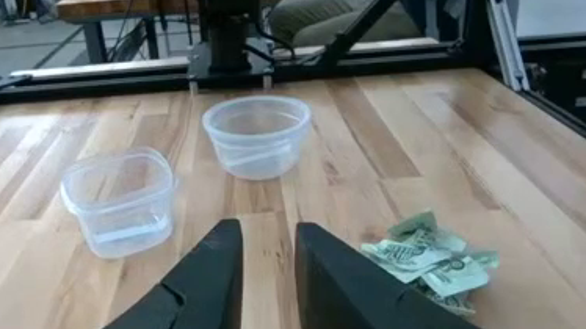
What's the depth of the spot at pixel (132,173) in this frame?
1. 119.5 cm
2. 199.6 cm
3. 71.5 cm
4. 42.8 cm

4

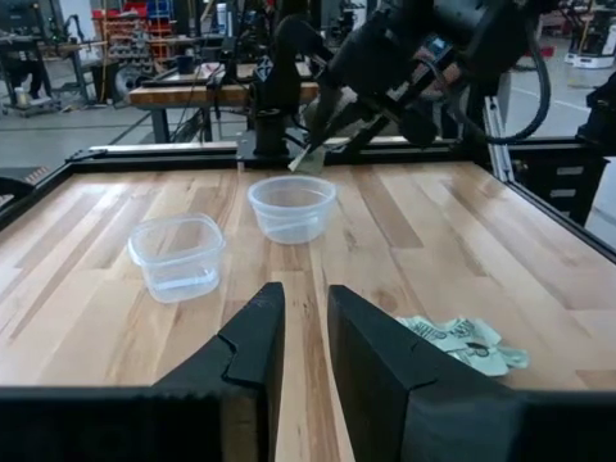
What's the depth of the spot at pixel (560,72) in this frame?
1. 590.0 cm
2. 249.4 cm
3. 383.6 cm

3

